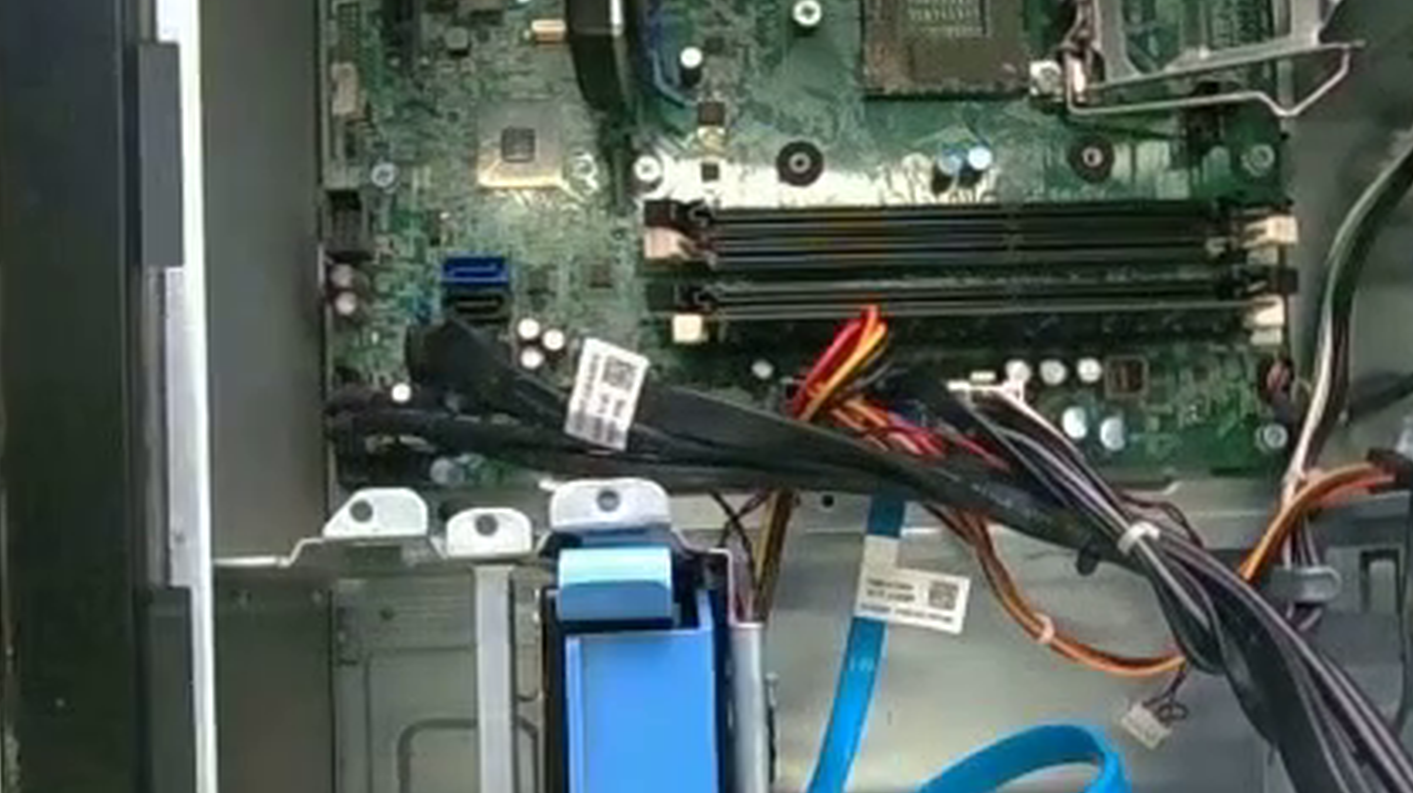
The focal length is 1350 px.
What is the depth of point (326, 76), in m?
0.34
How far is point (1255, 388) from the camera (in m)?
0.34
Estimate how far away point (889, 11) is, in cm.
34.3
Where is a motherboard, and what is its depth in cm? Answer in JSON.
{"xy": [743, 28], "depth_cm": 34.4}
